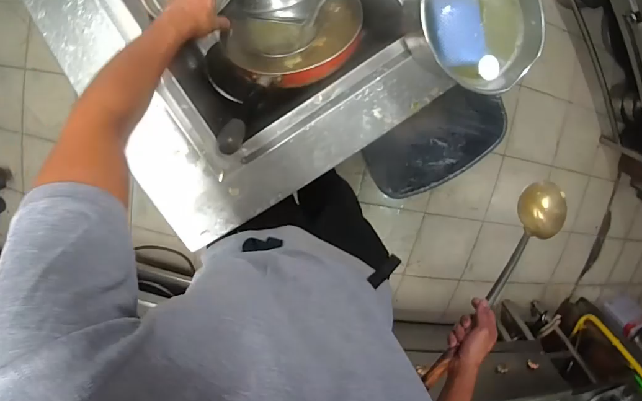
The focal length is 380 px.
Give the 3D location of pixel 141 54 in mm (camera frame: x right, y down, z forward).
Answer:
(-199, -161, 369)

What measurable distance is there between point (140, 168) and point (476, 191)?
1416mm

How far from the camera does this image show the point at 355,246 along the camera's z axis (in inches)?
27.72

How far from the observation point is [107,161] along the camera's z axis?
0.287 meters

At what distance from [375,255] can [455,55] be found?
15.19 inches

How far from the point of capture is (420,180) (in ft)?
3.309

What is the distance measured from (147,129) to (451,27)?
1.571ft

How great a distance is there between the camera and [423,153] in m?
1.100

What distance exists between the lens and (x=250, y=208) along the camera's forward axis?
60.2 cm

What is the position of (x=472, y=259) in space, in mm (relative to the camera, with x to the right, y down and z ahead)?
(744, 303, 1755)

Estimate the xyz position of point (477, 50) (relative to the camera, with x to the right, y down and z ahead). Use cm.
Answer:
(23.0, -20.0, 47.9)

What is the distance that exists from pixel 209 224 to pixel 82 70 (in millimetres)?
331

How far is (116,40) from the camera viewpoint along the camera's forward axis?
48.9cm

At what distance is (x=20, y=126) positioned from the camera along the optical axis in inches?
51.78

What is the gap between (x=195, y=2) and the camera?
19.28 inches

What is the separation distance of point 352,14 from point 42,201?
2.240ft

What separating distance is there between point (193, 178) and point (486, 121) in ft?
2.819

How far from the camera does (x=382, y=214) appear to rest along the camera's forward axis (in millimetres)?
1581
